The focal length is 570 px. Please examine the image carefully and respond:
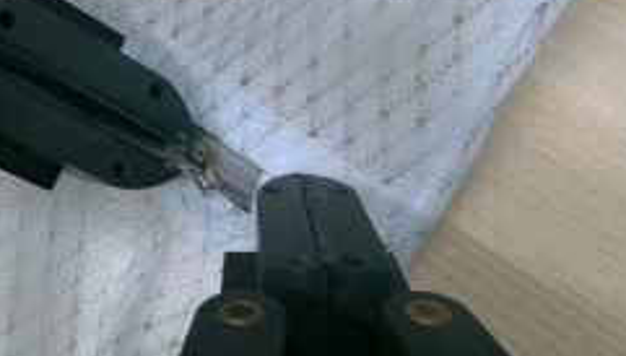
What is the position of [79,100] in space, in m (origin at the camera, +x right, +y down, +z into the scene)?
(-0.041, -0.014, 0.094)

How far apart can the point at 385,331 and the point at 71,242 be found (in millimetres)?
83

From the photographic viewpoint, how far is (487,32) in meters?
0.112

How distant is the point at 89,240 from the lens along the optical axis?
0.119 meters

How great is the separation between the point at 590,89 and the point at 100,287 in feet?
0.348

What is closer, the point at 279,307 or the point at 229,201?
the point at 279,307

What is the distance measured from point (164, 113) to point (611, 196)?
0.273ft

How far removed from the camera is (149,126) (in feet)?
0.331

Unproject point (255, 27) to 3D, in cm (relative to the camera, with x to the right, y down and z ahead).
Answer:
(-1.2, -3.2, 12.0)

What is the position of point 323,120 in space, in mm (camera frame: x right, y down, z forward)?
(2, -11, 115)

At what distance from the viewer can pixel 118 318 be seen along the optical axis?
0.115m

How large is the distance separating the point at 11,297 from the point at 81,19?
0.210 feet

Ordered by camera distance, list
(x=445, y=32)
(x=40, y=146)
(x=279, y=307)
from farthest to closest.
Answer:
(x=445, y=32), (x=40, y=146), (x=279, y=307)

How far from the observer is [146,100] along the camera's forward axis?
0.327 feet

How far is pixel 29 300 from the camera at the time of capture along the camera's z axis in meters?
0.118

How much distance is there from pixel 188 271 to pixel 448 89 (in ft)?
0.207

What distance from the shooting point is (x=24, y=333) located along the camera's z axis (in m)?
0.117

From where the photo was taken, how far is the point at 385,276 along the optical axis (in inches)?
2.65

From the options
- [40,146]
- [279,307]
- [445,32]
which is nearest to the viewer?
[279,307]

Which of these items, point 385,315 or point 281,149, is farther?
point 281,149

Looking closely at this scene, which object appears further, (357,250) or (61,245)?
(61,245)

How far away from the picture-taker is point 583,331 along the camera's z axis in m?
0.106

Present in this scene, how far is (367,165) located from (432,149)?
0.041 feet
